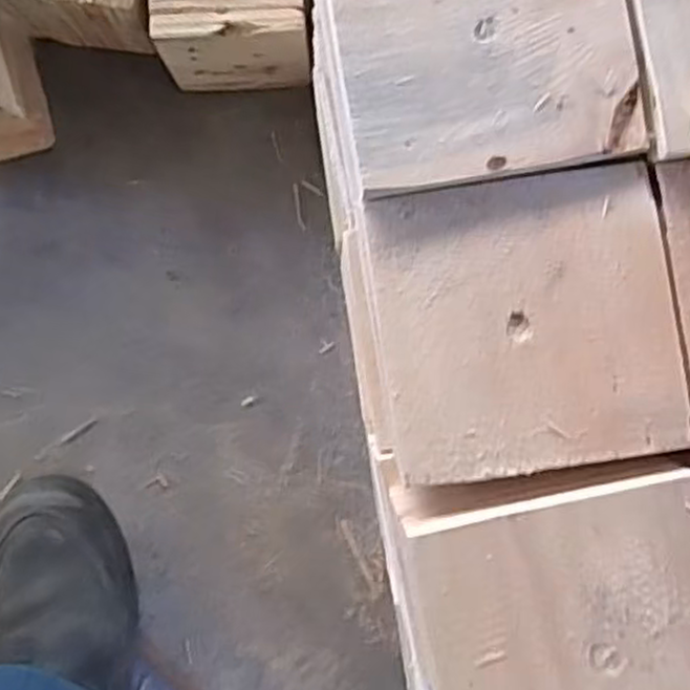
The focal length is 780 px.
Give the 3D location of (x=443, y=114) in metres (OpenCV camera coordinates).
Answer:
(0.030, -0.070, 0.236)

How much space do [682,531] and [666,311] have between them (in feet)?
0.22

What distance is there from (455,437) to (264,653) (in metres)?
0.37

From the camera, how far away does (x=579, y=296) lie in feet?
0.80

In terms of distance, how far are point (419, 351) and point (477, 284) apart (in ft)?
0.09

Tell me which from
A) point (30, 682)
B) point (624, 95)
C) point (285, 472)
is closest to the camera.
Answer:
point (624, 95)

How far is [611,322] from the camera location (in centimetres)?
24.5

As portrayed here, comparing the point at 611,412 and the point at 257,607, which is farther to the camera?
the point at 257,607

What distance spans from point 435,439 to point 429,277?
0.05m

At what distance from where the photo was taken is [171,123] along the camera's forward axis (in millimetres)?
532

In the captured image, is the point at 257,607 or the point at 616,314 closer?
the point at 616,314

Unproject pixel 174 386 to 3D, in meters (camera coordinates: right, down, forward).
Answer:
(-0.118, 0.028, 0.543)

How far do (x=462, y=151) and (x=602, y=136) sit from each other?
0.141 ft

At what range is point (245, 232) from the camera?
1.737ft

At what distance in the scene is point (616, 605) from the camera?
9.60 inches

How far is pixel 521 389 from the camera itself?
0.808ft

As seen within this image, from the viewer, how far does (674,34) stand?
0.24m

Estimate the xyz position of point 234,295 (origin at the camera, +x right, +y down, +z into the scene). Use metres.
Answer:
(-0.076, -0.034, 0.536)

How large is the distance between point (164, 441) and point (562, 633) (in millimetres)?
356

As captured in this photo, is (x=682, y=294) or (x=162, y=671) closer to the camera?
(x=682, y=294)

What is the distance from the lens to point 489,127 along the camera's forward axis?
0.775 feet

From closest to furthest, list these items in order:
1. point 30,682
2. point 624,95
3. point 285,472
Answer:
point 624,95 < point 30,682 < point 285,472

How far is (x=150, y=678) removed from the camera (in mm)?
552
